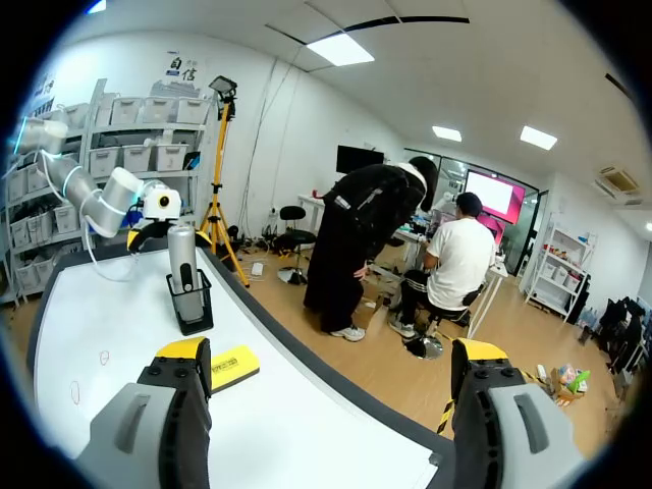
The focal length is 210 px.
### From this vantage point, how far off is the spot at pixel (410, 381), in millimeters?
Maybe 1158 mm.

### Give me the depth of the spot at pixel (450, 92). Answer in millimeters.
2123 mm from the camera.

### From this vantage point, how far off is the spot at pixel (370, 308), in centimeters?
That's 156.6 cm.

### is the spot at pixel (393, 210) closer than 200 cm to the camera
yep

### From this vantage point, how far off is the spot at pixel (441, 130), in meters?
Depth: 3.658 m.

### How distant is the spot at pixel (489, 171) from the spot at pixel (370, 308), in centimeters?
That's roughly 512.5 cm.

